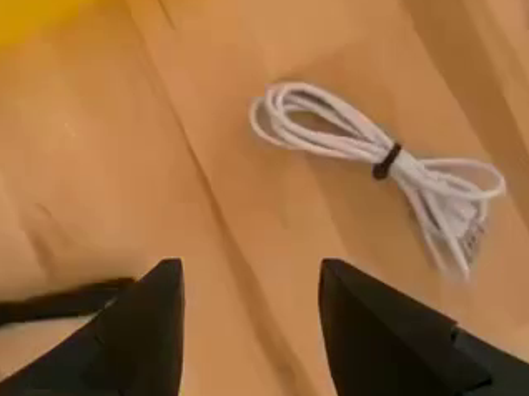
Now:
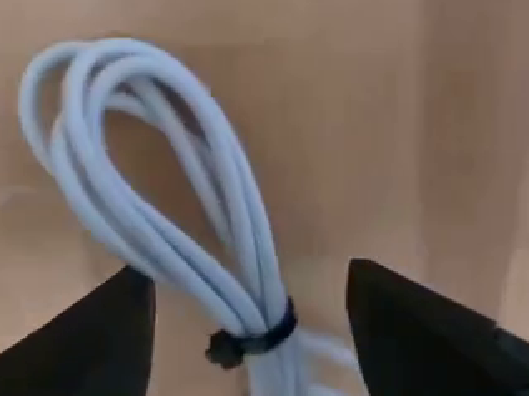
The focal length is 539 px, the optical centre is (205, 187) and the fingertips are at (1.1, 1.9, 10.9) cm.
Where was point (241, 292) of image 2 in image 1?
[369, 145]
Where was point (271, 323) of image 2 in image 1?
[389, 149]
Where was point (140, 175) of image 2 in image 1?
[309, 124]
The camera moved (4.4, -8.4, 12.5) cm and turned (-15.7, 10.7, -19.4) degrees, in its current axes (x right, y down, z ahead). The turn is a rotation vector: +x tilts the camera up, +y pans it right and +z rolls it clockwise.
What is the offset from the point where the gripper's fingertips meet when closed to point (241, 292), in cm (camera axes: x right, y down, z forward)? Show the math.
In image 1: (369, 145)
Lens distortion: small
Corrected for the turn = (369, 145) rotated by (15.7, -10.7, 19.4) degrees = (300, 39)
Shift in y = 39 - 292 = -253 px
Pixels from centre = 39 - 187 = -148 px
Depth = (focal length × move down - pixels from centre × move ahead) / shift = (539 × (-8.4) - (-148) × 12.5) / (-253) = (-4527.6 - (-1850)) / (-253) = -2677.6 / (-253) = 10.6 cm
Right of the camera = (x - centre x) × depth / focal length = (241 - 205) × 10.6 / 539 = 0.7 cm
Down from the camera = (y - centre y) × depth / focal length = (292 - 187) × 10.6 / 539 = 2.1 cm
Offset = (right, down, depth) - fingertips = (0.7, 2.1, 10.6) - (1.1, 1.9, 10.9) = (-0.4, 0.2, -0.3) cm
Between the fingers? yes
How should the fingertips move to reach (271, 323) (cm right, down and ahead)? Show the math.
In image 1: (389, 149)
Lens distortion: small
Corrected for the turn = (389, 149) rotated by (15.7, -10.7, 19.4) degrees = (316, 50)
Shift in y = 50 - 323 = -273 px
Pixels from centre = 50 - 187 = -137 px
Depth = (focal length × move down - pixels from centre × move ahead) / shift = (539 × (-8.4) - (-137) × 12.5) / (-273) = (-4527.6 - (-1712.5)) / (-273) = -2815.1 / (-273) = 10.3 cm
Right of the camera = (x - centre x) × depth / focal length = (271 - 205) × 10.3 / 539 = 1.3 cm
Down from the camera = (y - centre y) × depth / focal length = (323 - 187) × 10.3 / 539 = 2.6 cm
Offset = (right, down, depth) - fingertips = (1.3, 2.6, 10.3) - (1.1, 1.9, 10.9) = (0.2, 0.7, -0.6) cm
Between the fingers? yes
